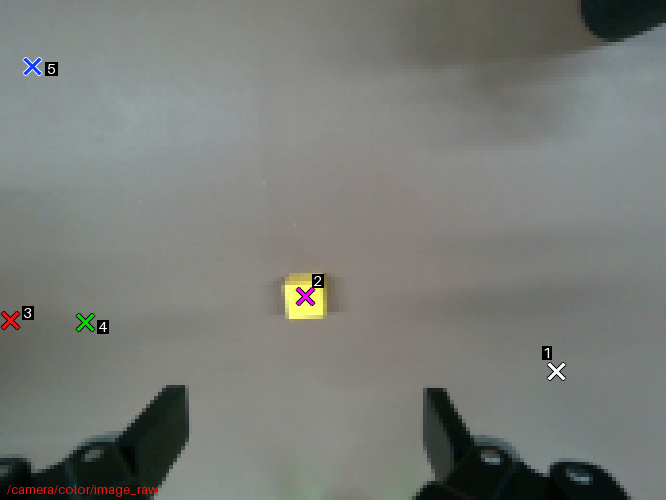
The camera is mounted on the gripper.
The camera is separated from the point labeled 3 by 587 mm.
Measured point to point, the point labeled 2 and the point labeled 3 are 448 mm apart.
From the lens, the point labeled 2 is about 514 mm away.
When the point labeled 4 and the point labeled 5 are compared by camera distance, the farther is the point labeled 4.
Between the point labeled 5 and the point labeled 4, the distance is 348 mm.
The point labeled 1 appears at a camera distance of 583 mm.
